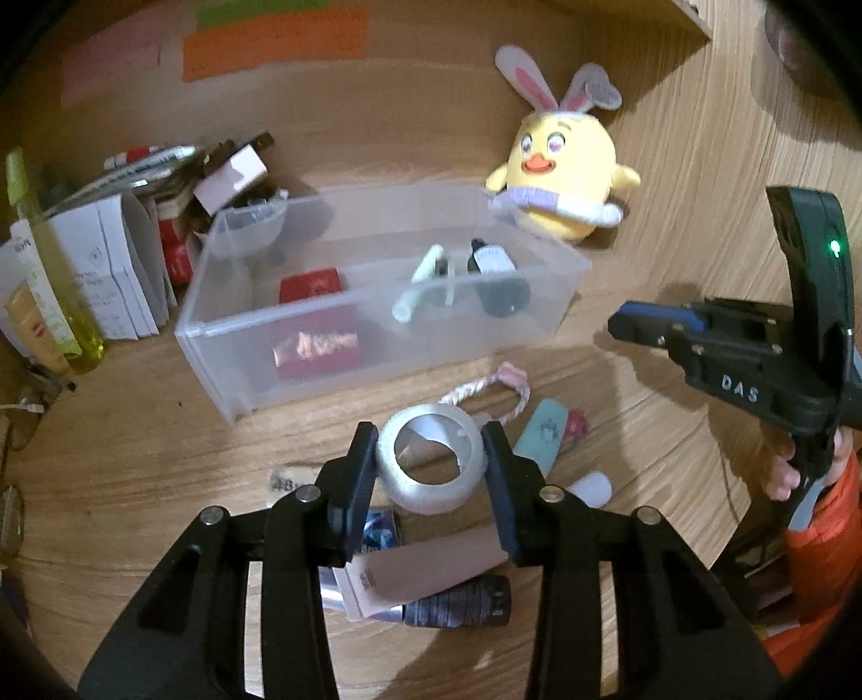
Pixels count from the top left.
> Is the red packet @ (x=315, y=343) a place that the white tape roll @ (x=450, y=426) reaches by moving closer to the camera or farther from the camera?
A) farther
B) closer
A)
> Assess: is the white tape roll too wide for a finger spread of 2.7 inches?
A) No
B) Yes
A)
> Keeping the white tape roll where it is, which way must the red packet be moved to reach it, right or left?
A) right
B) left
A)
> In comparison with the red packet, is the yellow bunny-eared plush positioned left or right in the photo?
A) right
B) left
A)
